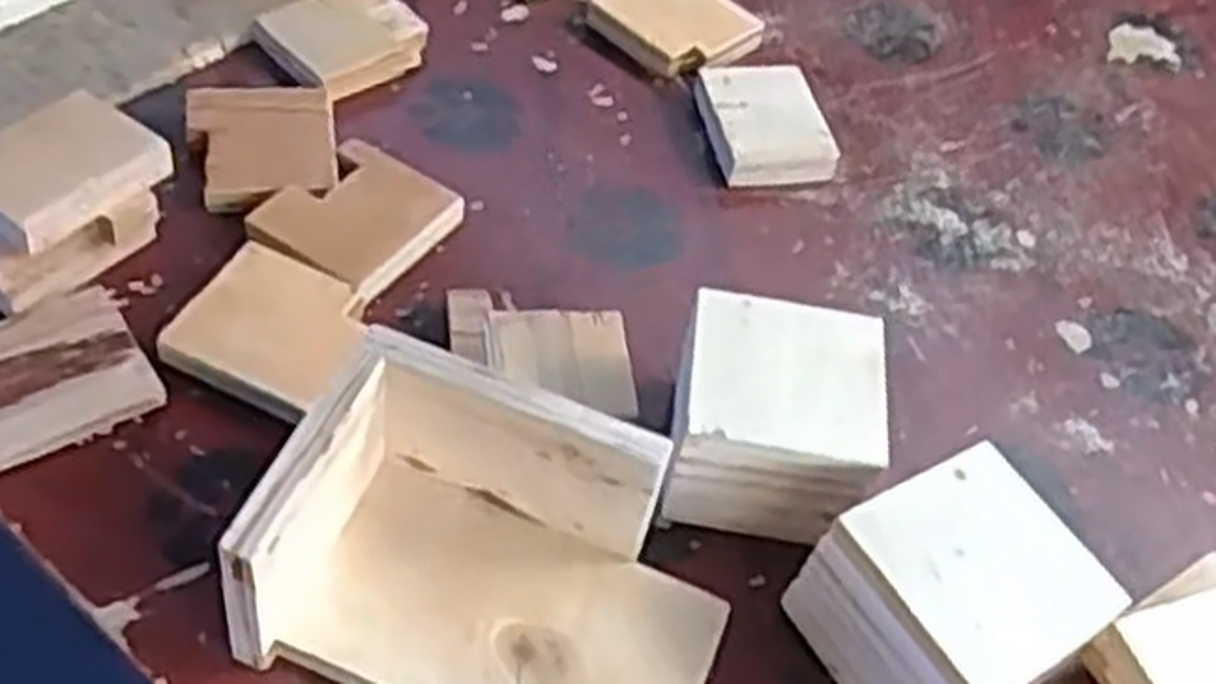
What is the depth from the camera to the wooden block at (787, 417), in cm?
62.8
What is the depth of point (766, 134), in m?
0.805
